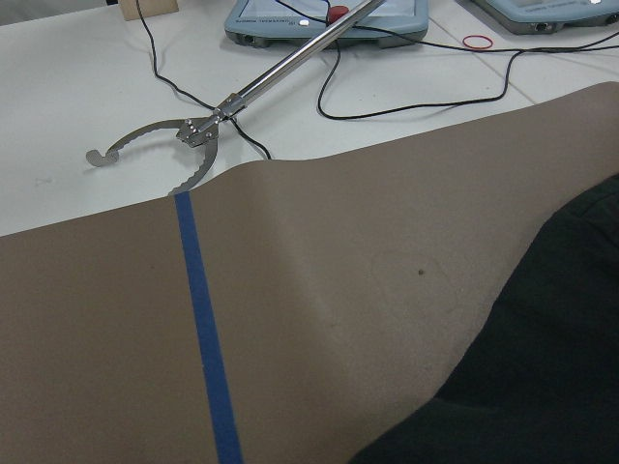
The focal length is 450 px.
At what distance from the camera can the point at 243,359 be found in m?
0.222

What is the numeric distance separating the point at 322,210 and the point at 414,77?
37.9cm

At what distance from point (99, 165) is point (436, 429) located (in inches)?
17.83

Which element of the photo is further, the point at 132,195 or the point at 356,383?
the point at 132,195

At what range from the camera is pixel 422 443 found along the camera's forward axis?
17.5cm

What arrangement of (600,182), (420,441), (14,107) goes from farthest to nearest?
(14,107) > (600,182) > (420,441)

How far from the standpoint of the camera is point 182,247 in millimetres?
273

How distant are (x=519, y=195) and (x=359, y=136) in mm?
255

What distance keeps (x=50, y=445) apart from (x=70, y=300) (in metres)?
0.080

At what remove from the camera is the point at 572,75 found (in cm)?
57.0

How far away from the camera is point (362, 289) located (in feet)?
0.807

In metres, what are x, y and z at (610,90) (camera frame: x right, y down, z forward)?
(0.237, -0.114, 0.353)

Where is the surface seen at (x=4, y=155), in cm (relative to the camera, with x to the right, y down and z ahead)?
(-35.9, -9.3, 52.6)

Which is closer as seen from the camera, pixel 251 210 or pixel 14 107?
pixel 251 210

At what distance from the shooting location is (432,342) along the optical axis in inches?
8.79

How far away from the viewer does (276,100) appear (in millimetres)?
571

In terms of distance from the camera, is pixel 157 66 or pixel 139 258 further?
pixel 157 66

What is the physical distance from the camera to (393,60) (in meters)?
0.622

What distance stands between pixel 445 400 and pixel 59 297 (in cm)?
21.3

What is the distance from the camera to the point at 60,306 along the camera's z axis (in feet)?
0.819

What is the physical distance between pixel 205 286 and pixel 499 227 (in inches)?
6.96

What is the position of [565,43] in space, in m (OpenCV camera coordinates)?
(0.356, -0.267, 0.624)

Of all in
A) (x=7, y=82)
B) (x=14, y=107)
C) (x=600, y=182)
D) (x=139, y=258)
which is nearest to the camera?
(x=139, y=258)
